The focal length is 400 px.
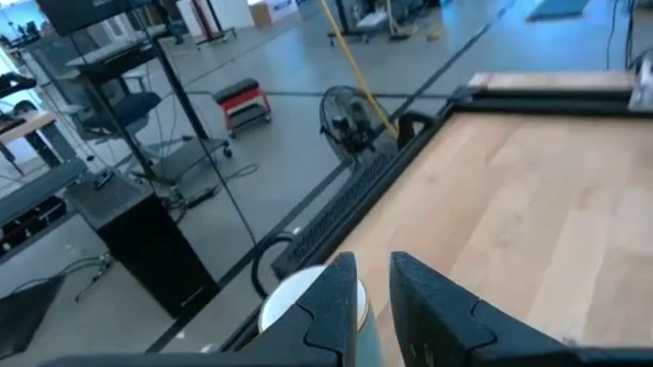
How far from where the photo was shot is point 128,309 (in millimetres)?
1940

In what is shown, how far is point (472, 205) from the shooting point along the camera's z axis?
1.787ft

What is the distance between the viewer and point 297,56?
4810mm

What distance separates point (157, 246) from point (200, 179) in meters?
1.292

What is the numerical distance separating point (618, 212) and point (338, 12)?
4951 mm

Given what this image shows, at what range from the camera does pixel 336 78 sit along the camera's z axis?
3.764m

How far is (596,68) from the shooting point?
8.335 feet

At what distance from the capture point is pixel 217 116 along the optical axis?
3798 mm

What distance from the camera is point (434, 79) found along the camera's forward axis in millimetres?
3119

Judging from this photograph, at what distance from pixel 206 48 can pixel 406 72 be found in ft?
12.644

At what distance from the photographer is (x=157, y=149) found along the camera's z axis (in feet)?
10.042

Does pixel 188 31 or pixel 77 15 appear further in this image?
pixel 188 31

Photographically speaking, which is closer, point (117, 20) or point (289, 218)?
point (289, 218)

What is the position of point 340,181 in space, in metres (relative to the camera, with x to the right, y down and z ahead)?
(0.082, -0.013, 2.319)

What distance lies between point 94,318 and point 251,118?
6.515 ft

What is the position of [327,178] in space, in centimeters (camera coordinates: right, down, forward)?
(0.4, -2.8, 237.3)

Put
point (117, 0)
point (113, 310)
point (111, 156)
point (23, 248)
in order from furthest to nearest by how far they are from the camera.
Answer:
point (111, 156), point (23, 248), point (117, 0), point (113, 310)

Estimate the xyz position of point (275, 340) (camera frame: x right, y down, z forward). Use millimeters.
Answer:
(-8, 24, 60)

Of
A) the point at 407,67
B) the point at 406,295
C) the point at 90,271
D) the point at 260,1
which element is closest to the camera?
the point at 406,295

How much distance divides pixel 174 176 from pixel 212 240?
2.384 ft

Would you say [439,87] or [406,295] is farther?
[439,87]

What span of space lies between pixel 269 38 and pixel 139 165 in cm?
345.3

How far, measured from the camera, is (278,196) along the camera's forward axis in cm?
237.9
